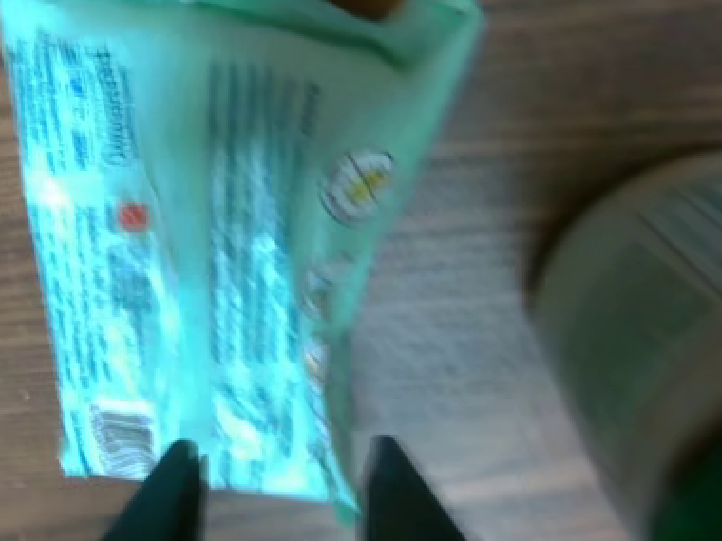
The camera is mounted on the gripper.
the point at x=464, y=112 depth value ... 12.3 cm
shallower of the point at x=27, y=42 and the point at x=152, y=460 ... the point at x=27, y=42
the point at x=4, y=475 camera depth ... 17.2 cm
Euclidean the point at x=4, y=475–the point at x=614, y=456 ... 16.4 cm
